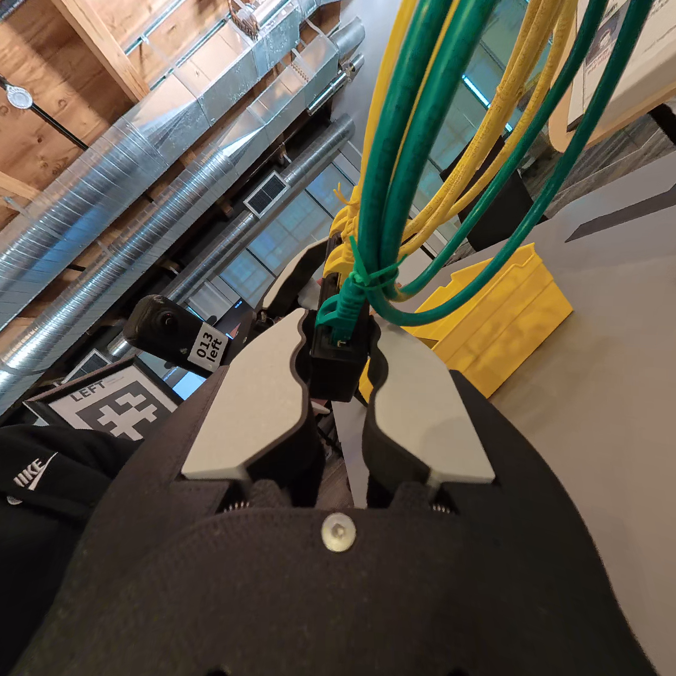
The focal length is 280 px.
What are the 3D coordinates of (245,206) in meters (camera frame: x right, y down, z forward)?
(-1.481, -2.110, 4.563)

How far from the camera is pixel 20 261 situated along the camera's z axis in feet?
7.264

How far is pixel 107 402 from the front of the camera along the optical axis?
674 millimetres

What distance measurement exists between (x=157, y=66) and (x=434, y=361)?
365.9 centimetres

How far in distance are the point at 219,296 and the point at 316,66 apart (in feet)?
10.931

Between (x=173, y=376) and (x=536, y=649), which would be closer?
(x=536, y=649)

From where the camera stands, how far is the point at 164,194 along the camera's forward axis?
9.480ft

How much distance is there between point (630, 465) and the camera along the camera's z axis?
0.193 meters

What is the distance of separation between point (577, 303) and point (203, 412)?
451 millimetres

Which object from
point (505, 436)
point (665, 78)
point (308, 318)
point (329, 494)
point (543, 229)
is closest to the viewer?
point (505, 436)

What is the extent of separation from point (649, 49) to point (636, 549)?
0.346 meters

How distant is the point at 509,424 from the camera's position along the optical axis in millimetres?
74

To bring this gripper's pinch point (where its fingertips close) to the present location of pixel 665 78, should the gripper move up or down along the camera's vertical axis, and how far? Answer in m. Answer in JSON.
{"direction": "up", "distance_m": 0.172}

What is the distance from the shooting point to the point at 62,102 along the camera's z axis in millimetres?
2152

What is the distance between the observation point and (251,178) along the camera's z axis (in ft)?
14.403

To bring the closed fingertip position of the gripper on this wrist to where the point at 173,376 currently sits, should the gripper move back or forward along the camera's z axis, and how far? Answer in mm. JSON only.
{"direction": "forward", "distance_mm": 3611}

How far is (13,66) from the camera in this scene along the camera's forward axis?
1822 mm

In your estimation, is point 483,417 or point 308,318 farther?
point 308,318

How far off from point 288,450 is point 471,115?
666.9 centimetres

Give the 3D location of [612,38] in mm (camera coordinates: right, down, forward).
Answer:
(234, -255, 241)

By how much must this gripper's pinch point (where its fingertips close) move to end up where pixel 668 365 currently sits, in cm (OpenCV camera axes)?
(25.8, 3.2, 7.9)

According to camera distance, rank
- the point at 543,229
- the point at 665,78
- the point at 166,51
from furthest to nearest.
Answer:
the point at 166,51 → the point at 543,229 → the point at 665,78

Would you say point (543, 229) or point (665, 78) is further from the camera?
point (543, 229)

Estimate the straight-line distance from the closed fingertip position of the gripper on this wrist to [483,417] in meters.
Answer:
0.084

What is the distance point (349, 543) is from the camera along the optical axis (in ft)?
0.162

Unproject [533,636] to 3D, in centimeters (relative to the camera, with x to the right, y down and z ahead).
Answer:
(2.7, 4.1, 3.9)

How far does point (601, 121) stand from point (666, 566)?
0.327 meters
